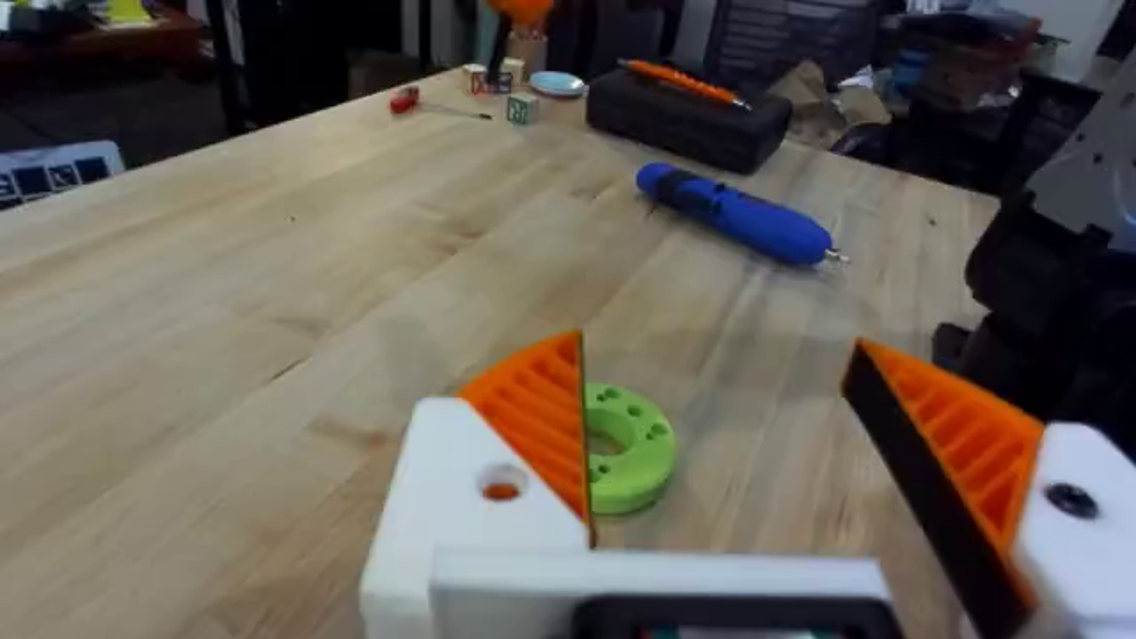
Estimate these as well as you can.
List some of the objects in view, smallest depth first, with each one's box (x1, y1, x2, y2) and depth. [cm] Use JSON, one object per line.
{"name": "green plastic ring", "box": [586, 383, 676, 515], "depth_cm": 34.5}
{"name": "blue electric screwdriver", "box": [635, 163, 847, 264], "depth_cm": 58.4}
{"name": "black case", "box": [586, 69, 792, 174], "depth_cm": 79.6}
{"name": "wooden letter block", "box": [506, 94, 540, 124], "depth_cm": 80.9}
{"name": "red screwdriver", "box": [390, 85, 492, 121], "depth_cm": 81.0}
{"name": "orange pen", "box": [618, 60, 753, 110], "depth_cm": 81.8}
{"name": "wooden letter block", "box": [462, 64, 486, 94], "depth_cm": 88.6}
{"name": "light blue dish", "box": [529, 71, 588, 98], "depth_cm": 93.3}
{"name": "black mesh chair", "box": [703, 0, 880, 89], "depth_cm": 157.7}

